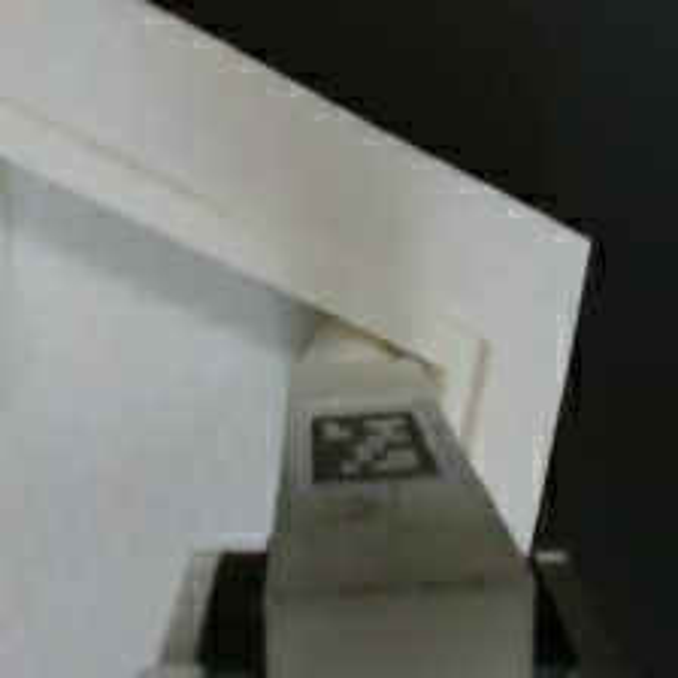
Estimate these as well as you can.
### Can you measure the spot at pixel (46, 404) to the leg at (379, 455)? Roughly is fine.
Roughly 11 cm

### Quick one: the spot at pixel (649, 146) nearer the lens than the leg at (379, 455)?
No

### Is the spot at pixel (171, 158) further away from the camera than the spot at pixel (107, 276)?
No

